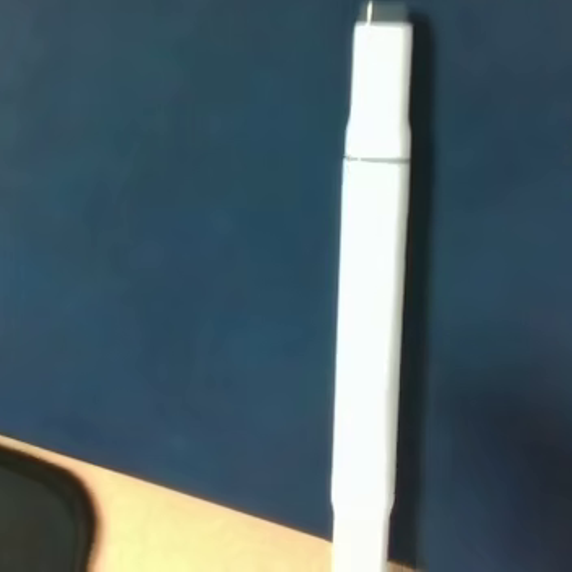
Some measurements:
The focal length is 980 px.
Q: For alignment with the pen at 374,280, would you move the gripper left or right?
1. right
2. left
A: 1
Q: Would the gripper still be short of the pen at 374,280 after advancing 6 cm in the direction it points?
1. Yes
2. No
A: 1
